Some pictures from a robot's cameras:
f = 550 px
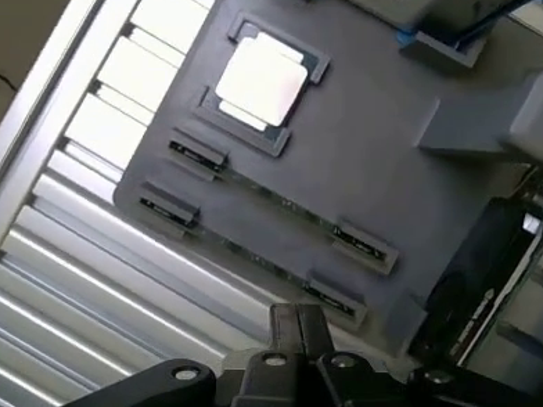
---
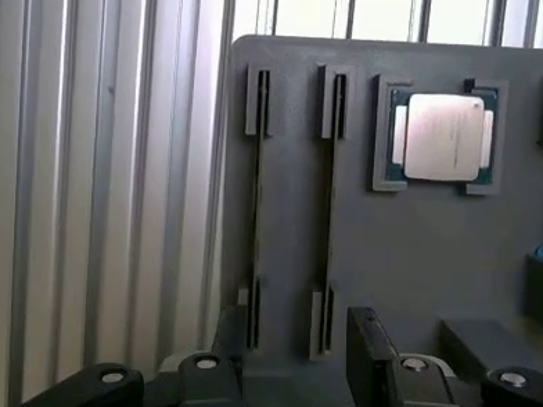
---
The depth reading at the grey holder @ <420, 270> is 29.2 centimeters.
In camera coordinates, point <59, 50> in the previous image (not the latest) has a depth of 31.7 centimeters.
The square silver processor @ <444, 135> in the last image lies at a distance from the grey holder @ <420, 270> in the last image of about 7.3 centimeters.
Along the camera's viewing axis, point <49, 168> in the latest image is 28.1 centimeters out.
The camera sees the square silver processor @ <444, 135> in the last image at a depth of 26.8 centimeters.
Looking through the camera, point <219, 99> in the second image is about 28.1 centimeters away.
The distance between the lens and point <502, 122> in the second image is 27.1 centimeters.
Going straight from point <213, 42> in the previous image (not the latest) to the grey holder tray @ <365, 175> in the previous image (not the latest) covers 11.7 centimeters.
